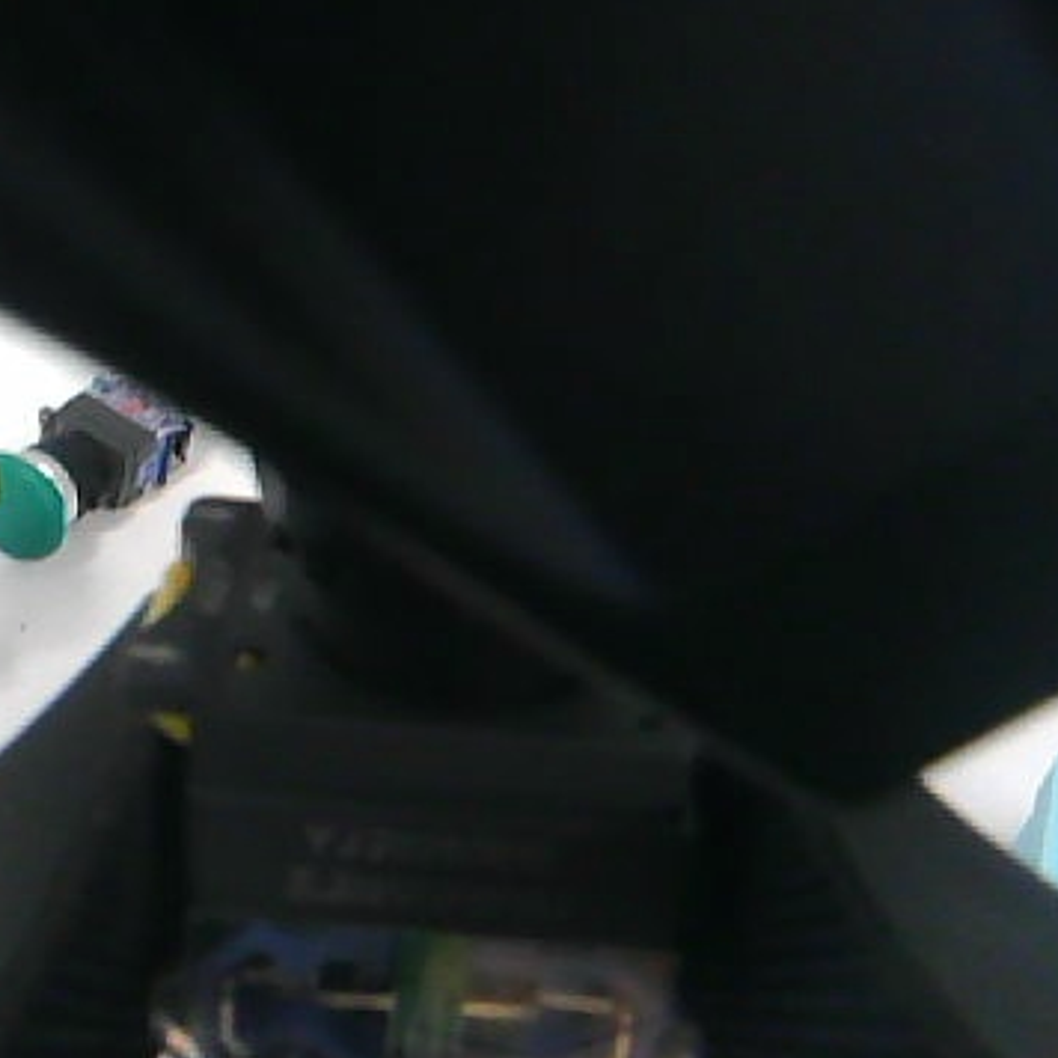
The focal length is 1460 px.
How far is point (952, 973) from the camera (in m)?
0.066
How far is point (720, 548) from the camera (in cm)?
6.1
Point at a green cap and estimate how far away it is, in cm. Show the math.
Pixel: (22, 527)
Edge pixels: (22, 557), (30, 463)
Span in the image = √((30 - 22)² + (557 - 463)²) = 94 px
Actual span ≈ 3.2 cm
Distance from the camera = focal length × actual span / span in the image = 1460 × 3.2 / 94 = 49.7 cm
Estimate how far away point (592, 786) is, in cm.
8.9
